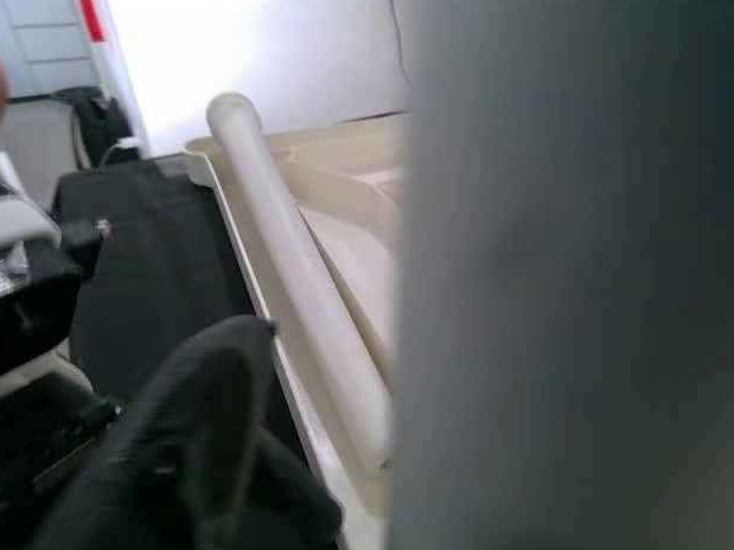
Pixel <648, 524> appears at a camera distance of 7.7 centimeters.
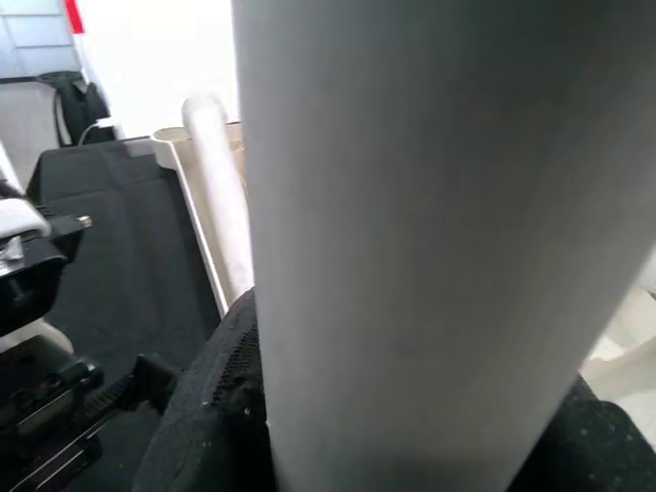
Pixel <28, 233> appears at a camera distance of 15.1 centimeters.
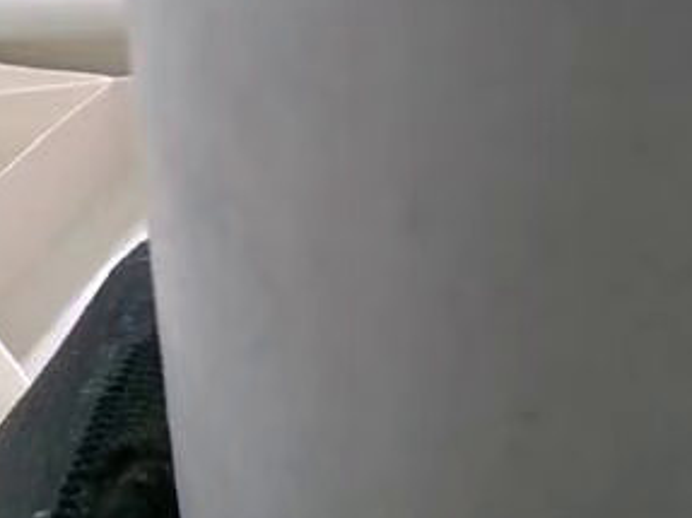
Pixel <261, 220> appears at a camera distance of 5.5 centimeters.
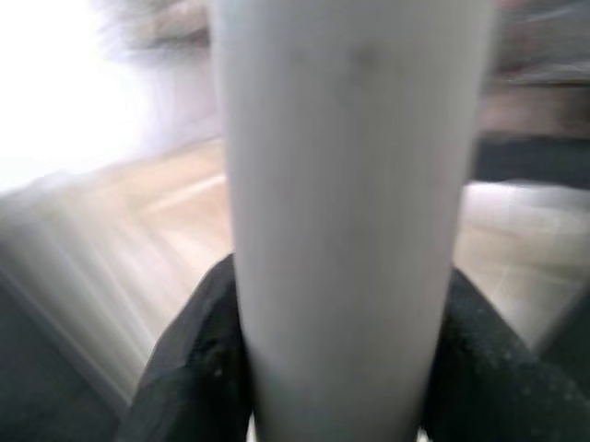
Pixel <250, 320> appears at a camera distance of 5.9 centimeters.
